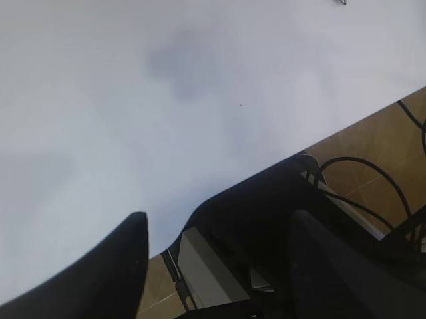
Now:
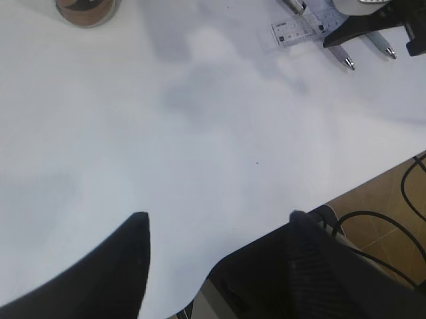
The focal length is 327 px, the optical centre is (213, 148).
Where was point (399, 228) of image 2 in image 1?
[379, 175]
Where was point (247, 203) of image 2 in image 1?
[230, 148]
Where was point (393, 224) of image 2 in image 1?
[374, 171]
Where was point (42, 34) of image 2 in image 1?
out of view
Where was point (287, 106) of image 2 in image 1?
[273, 43]
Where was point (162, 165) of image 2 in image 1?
[139, 108]
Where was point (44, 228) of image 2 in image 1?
[15, 175]
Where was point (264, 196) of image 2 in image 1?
[248, 140]
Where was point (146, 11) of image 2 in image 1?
out of view
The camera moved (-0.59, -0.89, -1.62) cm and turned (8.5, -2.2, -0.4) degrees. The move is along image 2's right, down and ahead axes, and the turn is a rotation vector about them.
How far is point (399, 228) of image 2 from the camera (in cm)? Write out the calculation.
Match in image 1: (379, 175)
Lens distortion: small
With the camera's turn undone = (379, 175) rotated by (-8.5, 2.2, 0.4) degrees = (399, 227)
Shift in y = 227 − 228 = -1 px, too small to triangulate
Depth by eye ≈ 121.2 cm
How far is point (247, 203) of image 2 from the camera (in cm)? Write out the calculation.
Match in image 1: (230, 148)
Lens distortion: small
With the camera's turn undone = (230, 148) rotated by (-8.5, 2.2, 0.4) degrees = (243, 197)
Shift in y = 197 − 203 = -6 px, too small to triangulate
Depth by eye ≈ 33.6 cm
